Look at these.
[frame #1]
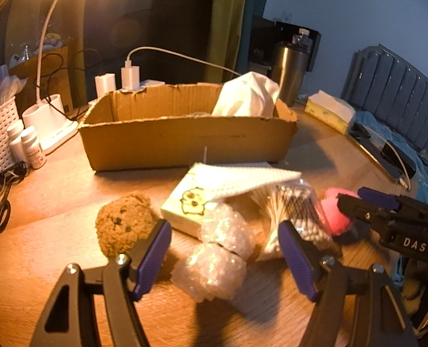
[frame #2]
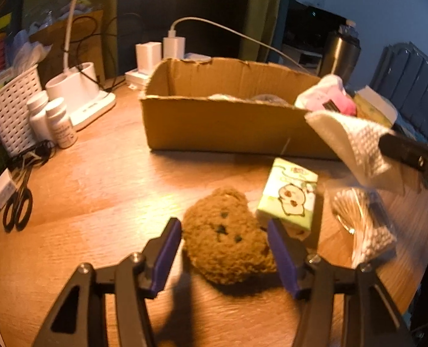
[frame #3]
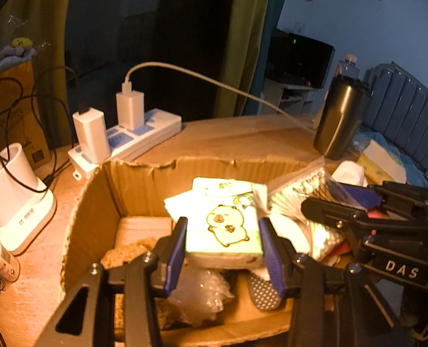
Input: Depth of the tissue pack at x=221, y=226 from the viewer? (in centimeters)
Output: 10.9cm.
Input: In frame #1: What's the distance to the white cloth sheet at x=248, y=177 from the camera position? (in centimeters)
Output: 17.4cm.
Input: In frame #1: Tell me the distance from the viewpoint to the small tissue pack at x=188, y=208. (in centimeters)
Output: 15.3cm.
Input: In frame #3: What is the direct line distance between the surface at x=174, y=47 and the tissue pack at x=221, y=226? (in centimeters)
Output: 71.2cm.
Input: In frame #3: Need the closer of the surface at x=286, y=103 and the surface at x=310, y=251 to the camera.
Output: The surface at x=310, y=251.
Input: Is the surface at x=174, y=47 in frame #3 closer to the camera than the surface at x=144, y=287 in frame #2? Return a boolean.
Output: False
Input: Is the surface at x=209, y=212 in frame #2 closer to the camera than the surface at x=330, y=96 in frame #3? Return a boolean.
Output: True
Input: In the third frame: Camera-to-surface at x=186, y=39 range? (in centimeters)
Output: 58.5cm.
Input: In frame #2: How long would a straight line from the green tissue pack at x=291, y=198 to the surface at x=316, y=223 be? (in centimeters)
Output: 4.7cm.
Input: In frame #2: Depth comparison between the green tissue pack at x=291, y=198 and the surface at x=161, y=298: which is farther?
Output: The green tissue pack at x=291, y=198.
